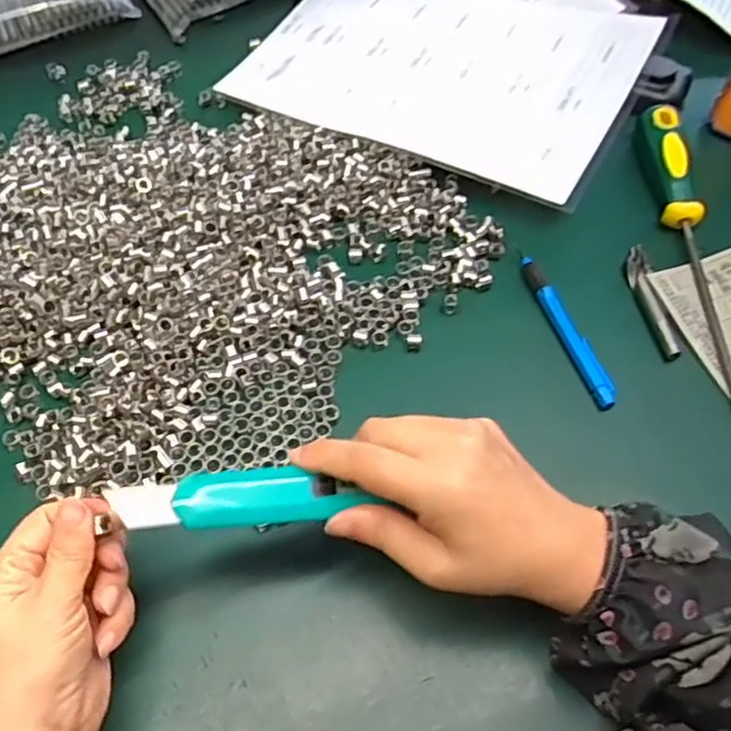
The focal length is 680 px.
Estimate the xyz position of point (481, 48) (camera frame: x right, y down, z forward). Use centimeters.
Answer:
(9.3, -25.8, 58.4)

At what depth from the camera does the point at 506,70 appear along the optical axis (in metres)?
0.567

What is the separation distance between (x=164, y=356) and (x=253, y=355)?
0.182 ft

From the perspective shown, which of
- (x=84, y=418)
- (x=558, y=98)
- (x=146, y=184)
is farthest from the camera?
(x=558, y=98)

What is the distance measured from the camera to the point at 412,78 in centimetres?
56.7

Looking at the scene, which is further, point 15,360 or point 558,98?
point 558,98

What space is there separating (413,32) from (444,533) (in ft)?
1.555

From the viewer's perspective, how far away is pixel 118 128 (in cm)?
55.5

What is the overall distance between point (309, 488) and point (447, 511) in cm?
6.4

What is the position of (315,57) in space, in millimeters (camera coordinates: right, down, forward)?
(-44, -258, 588)

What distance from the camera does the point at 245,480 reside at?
0.300 meters

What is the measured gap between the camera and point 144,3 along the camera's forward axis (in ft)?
2.126

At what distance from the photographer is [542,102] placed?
0.546m

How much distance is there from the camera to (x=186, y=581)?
0.350 metres

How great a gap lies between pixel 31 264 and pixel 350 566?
0.291m

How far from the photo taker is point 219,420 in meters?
0.401

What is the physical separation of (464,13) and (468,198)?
8.12 inches

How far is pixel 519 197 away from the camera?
0.501 m

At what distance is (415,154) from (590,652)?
36.4 cm

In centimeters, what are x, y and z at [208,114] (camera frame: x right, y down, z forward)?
(-13.4, -21.0, 58.0)

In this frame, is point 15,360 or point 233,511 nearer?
point 233,511

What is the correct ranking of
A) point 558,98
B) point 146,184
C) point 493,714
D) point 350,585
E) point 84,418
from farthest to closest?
point 558,98 → point 146,184 → point 84,418 → point 350,585 → point 493,714
